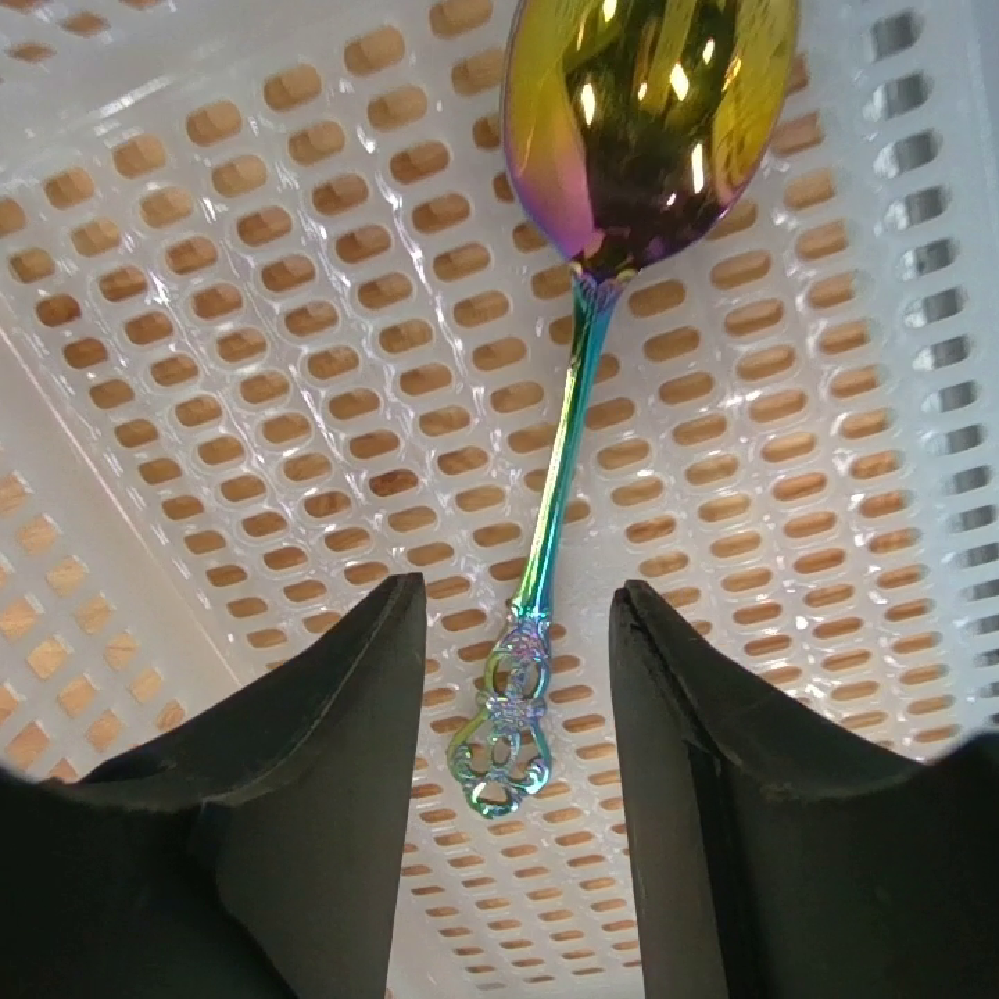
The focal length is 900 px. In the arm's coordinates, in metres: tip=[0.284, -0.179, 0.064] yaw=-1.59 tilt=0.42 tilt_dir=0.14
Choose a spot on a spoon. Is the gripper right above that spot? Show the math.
Spoon: at (566, 415)
Going straight down, the gripper lands at: (530, 480)
Offset right in the image: about 0.009 m
Offset up in the image: about 0.018 m
Image right, in the arm's axes = (cos(yaw), sin(yaw)) = (cos(-1.59), sin(-1.59)) = (-0.019, -1.000)
Image up, in the arm's axes = (-sin(yaw), cos(yaw)) = (1.000, -0.019)
Move = offset right * image right + offset up * image up = 0.009 * (-0.019, -1.000) + 0.018 * (1.000, -0.019) = (0.018, -0.009) m
New position = tip + move = (0.284, -0.179) + (0.018, -0.009) = (0.302, -0.188) m
Distance to move = sqrt(0.018^2 + (-0.009)^2) = 0.02012 m
Lined up (within 0.02 m)? 0.02012 >= 0.02, so no
